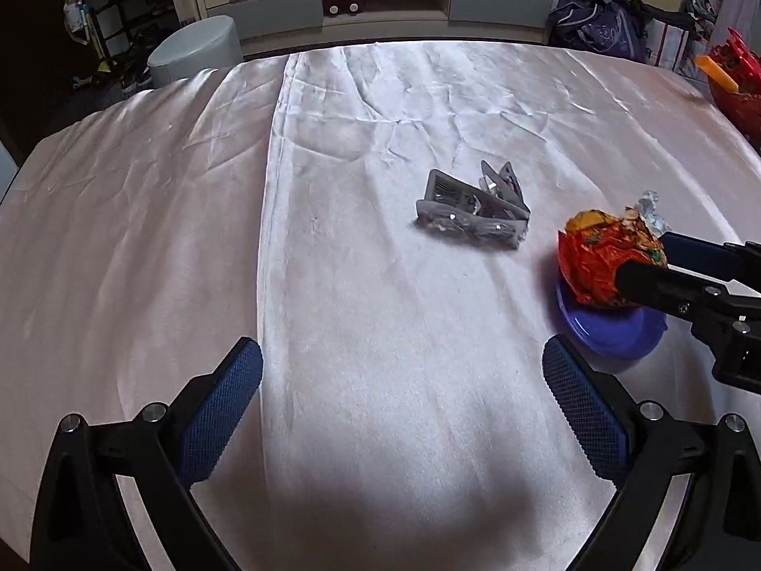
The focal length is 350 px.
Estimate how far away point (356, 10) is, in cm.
118.6
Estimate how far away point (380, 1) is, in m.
1.228
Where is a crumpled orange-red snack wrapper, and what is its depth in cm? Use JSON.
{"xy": [595, 256], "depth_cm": 15.6}
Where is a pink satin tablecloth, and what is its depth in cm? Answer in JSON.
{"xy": [348, 318], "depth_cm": 17.0}
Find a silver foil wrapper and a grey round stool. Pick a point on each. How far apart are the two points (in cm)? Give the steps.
Silver foil wrapper: pixel (471, 216), depth ≈ 18.3 cm
Grey round stool: pixel (196, 48), depth ≈ 77.0 cm
Offset across the image ≈ 86.0 cm
Depth offset = 77.0 - 18.3 = 58.7 cm
Total distance = sqrt(offset across the image^2 + depth offset^2) = sqrt(86.0^2 + 58.7^2) = 104.1 cm
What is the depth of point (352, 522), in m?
0.113
